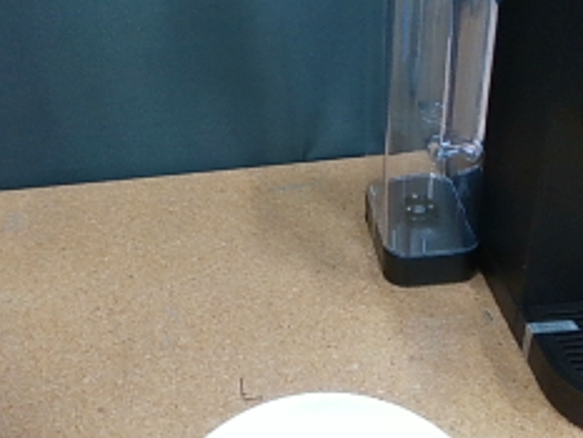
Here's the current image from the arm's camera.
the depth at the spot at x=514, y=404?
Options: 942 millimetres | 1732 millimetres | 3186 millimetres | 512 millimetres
512 millimetres

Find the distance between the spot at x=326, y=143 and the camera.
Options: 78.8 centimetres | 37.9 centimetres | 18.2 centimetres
78.8 centimetres

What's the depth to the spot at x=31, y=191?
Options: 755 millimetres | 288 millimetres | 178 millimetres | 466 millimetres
755 millimetres

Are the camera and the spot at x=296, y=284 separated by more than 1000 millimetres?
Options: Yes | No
No

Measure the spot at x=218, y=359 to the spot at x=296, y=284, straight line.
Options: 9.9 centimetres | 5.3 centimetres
9.9 centimetres

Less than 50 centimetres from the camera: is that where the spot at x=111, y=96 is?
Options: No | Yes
No

